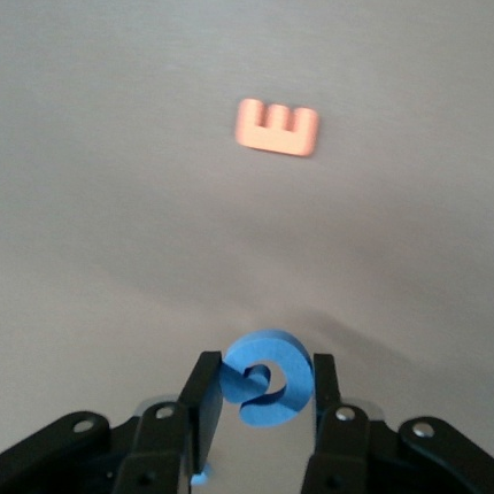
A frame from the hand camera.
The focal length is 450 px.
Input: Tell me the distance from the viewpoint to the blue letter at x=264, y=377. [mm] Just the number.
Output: 150
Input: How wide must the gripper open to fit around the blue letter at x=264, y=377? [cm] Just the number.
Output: 3.1
